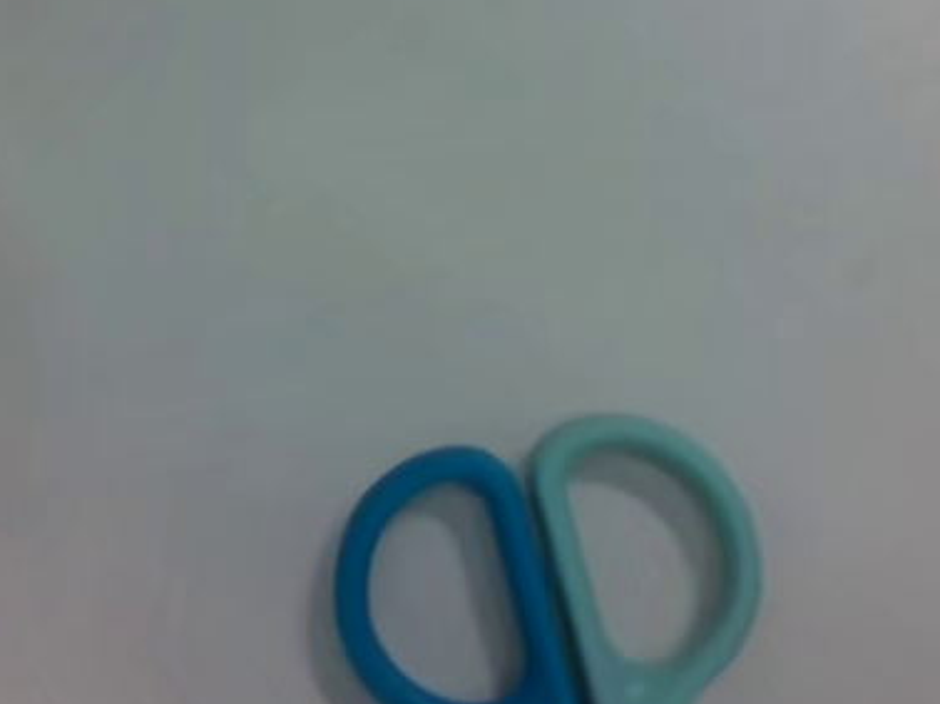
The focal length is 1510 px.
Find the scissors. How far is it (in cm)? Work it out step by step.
Pixel: (580, 687)
Edges: (336, 575), (759, 575)
Span in the image = 759 − 336 = 423 px
True span ≈ 5.4 cm
Distance = focal length × true span ÷ span in the image = 1510 × 5.4 ÷ 423 = 19.3 cm
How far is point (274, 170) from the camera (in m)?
0.213
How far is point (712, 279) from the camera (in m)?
0.207
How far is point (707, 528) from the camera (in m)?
0.199
